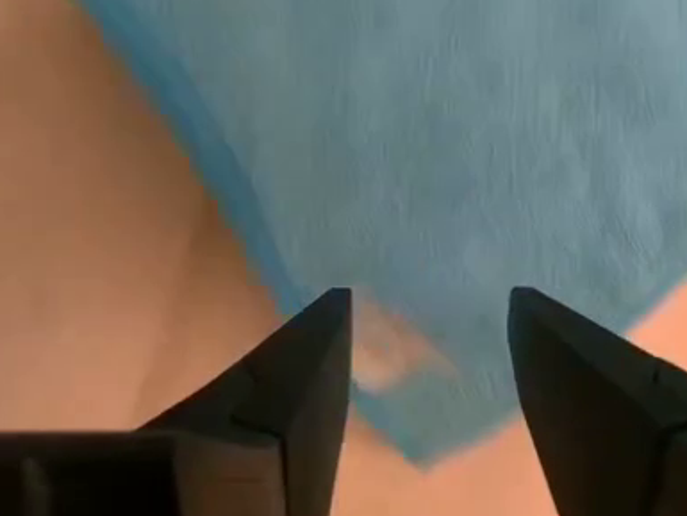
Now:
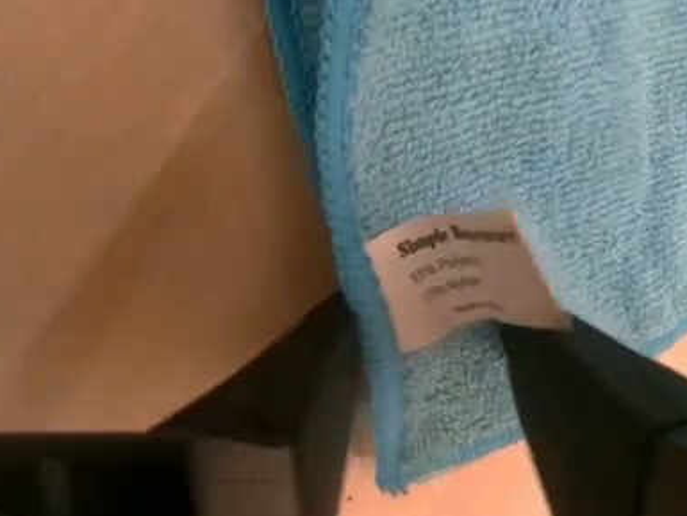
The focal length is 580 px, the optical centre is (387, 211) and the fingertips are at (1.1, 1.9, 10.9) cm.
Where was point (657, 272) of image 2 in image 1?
[622, 247]
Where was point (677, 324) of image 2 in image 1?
[657, 283]
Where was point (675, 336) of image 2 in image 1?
[660, 293]
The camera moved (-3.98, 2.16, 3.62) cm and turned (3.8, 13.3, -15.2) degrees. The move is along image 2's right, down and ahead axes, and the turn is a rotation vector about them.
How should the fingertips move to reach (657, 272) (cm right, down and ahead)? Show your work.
Match in image 1: (622, 247)
Lens distortion: small
Corrected for the turn = (622, 247) rotated by (-3.8, -13.3, 15.2) degrees = (458, 322)
Parallax in x = 458 - 657 = -199 px
Pixels from centre = 458 - 387 = 71 px
Depth = (focal length * move right - pixels from centre * move ahead) / parallax = (580 * (-3.98) - 71 * 3.62) / (-199) = (-2308.4 - 257.02) / (-199) = -2565.42 / (-199) = 12.9 cm
Right of the camera = (x - centre x) * depth / focal length = (657 - 387) * 12.9 / 580 = 6.0 cm
Down from the camera = (y - centre y) * depth / focal length = (272 - 211) * 12.9 / 580 = 1.4 cm
Offset = (right, down, depth) - fingertips = (6.0, 1.4, 12.9) - (1.1, 1.9, 10.9) = (4.9, -0.5, 2.0) cm
If I closed now, would that point be between the fingertips? no
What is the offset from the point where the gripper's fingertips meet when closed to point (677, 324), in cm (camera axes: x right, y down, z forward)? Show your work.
Match in image 1: (657, 283)
Lens distortion: small
Corrected for the turn = (657, 283) rotated by (-3.8, -13.3, 15.2) degrees = (480, 363)
Parallax in x = 480 - 677 = -197 px
Pixels from centre = 480 - 387 = 93 px
Depth = (focal length * move right - pixels from centre * move ahead) / parallax = (580 * (-3.98) - 93 * 3.62) / (-197) = (-2308.4 - 336.66) / (-197) = -2645.06 / (-197) = 13.4 cm
Right of the camera = (x - centre x) * depth / focal length = (677 - 387) * 13.4 / 580 = 6.7 cm
Down from the camera = (y - centre y) * depth / focal length = (324 - 211) * 13.4 / 580 = 2.6 cm
Offset = (right, down, depth) - fingertips = (6.7, 2.6, 13.4) - (1.1, 1.9, 10.9) = (5.6, 0.7, 2.5) cm
If I closed now, would that point be between the fingertips? no
